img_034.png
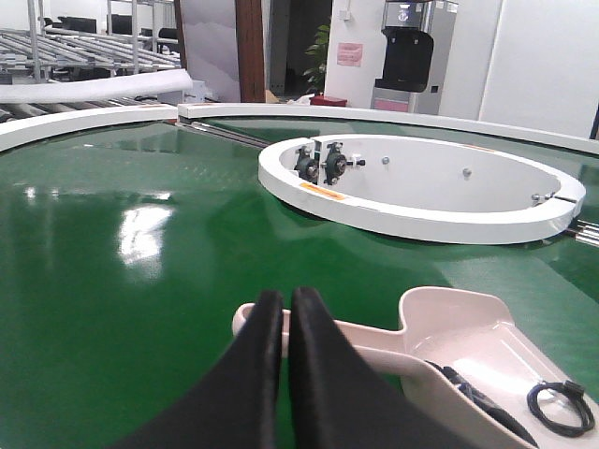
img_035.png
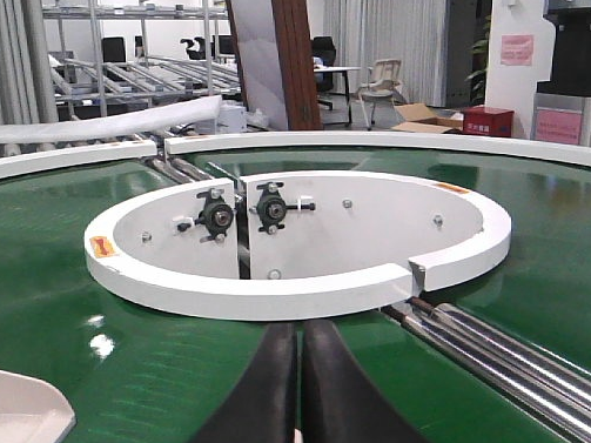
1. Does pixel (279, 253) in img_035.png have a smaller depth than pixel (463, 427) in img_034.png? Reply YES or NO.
NO
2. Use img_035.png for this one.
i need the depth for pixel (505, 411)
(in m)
Roughly 0.490m
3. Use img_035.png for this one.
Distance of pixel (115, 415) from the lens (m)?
Roughly 0.496m
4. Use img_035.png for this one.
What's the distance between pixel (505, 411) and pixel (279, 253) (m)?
Roughly 0.728m
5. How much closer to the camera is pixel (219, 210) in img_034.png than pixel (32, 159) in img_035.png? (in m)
0.670m
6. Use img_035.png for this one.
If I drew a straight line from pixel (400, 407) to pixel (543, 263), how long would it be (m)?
Roughly 0.407m
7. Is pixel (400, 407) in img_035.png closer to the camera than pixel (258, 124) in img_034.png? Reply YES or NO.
YES
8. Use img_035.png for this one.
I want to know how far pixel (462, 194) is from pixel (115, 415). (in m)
Roughly 0.701m
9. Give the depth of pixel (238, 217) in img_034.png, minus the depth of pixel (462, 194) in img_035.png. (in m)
-0.330m
